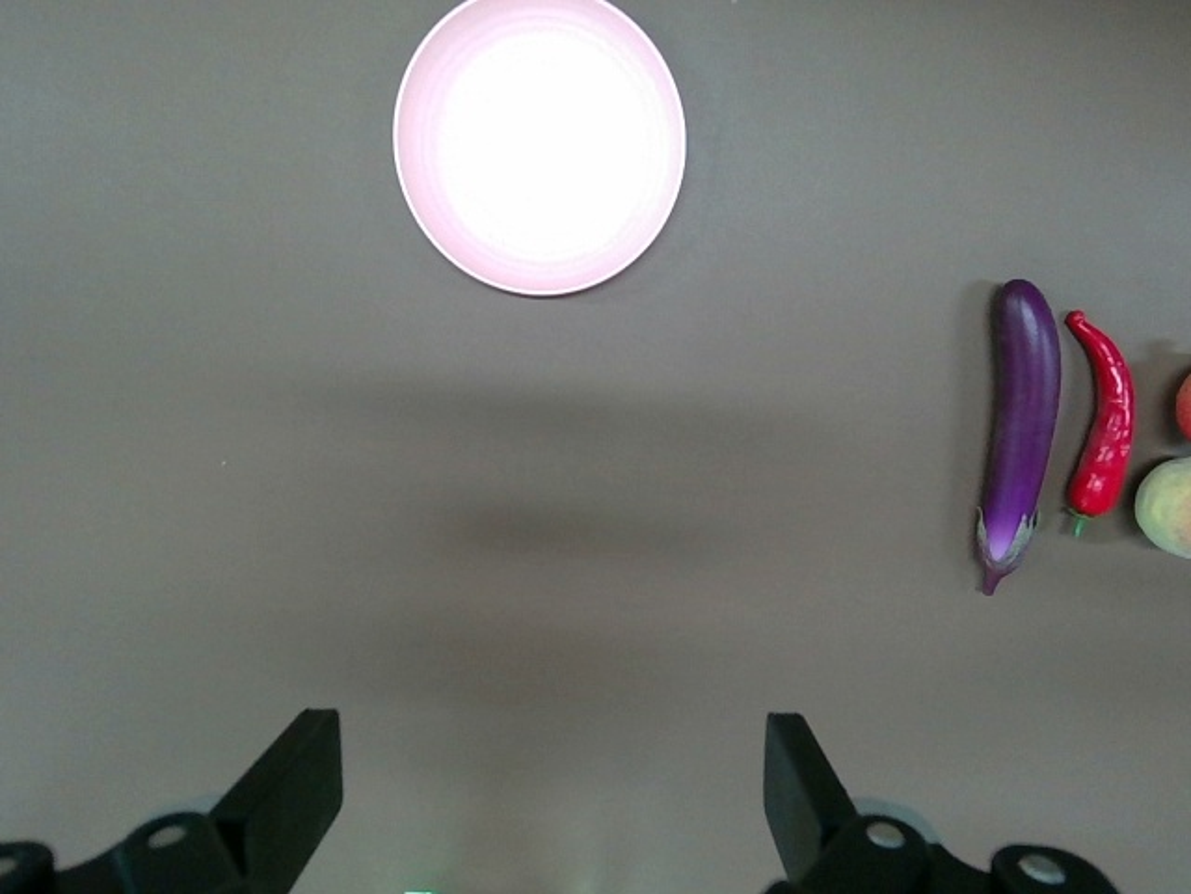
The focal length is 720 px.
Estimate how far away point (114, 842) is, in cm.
64.5
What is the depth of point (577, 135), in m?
0.500
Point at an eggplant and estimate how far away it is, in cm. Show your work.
Pixel: (1024, 321)
Edges: (1009, 572), (1030, 284)
Size in the image = √((1030 - 1009)² + (572 - 284)²) = 289 px
True size ≈ 22.3 cm
Depth = focal length × true size / size in the image = 720 × 22.3 / 289 = 55.6 cm
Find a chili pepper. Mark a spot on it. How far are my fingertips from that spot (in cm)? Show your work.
Where the fingertips would meet: at (556, 728), depth ≈ 16.4 cm
Chili pepper: at (1093, 492), depth ≈ 55.7 cm
Ahead = object depth - fingertip depth = 55.7 - 16.4 = 39.3 cm
Right of the fingertips ≈ 39.4 cm
Down from the fingertips ≈ -3.3 cm
Distance = √(ahead² + right² + down²) = √(39.3² + 39.4² + (-3.3)²) = 55.7 cm
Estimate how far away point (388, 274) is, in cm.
52.7
